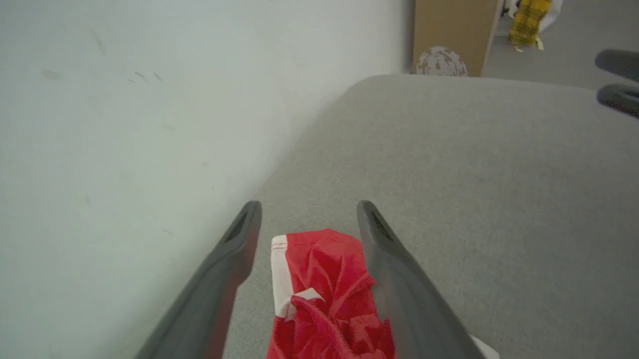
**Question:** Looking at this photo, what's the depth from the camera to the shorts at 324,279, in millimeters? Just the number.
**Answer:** 253

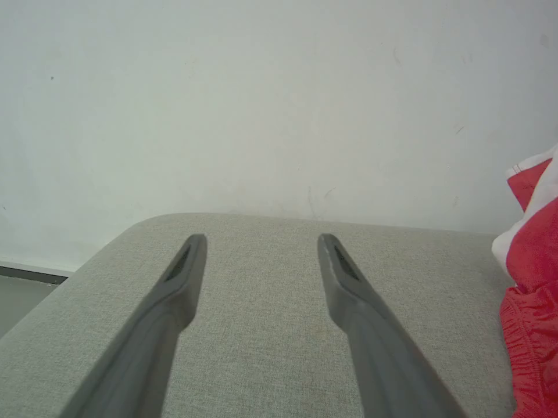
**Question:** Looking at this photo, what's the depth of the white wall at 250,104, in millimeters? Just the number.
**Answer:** 471

